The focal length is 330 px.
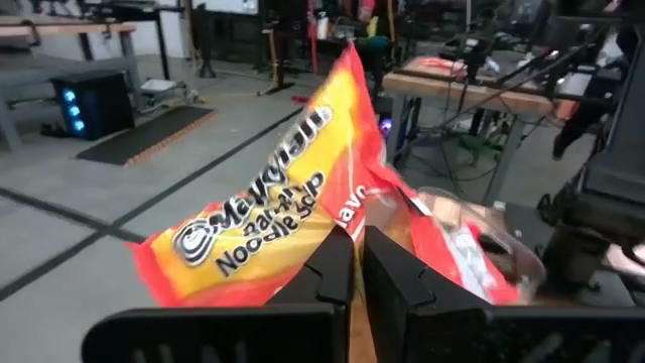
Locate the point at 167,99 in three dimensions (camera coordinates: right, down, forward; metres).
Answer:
(-1.859, -1.003, 3.816)

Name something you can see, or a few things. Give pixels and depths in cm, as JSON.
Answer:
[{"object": "orange-red packet", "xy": [291, 217], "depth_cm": 11.3}]

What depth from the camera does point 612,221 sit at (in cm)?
30.5

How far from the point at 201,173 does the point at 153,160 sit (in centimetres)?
46.9

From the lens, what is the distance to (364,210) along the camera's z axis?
10.7cm

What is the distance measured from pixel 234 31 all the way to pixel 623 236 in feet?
17.80

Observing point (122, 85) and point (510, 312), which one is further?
point (122, 85)

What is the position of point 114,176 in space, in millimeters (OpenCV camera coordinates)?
(-1496, -54, 2290)

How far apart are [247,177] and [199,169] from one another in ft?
1.30

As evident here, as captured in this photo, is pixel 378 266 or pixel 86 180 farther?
pixel 86 180

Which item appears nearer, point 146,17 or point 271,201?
point 271,201

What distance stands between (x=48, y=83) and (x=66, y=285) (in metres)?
2.21

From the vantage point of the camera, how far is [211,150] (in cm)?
274.8

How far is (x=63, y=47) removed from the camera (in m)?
3.32

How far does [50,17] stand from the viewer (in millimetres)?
2881

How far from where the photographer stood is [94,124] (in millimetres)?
2819

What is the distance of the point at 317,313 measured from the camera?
0.04 meters

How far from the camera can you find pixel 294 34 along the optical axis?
4126 mm
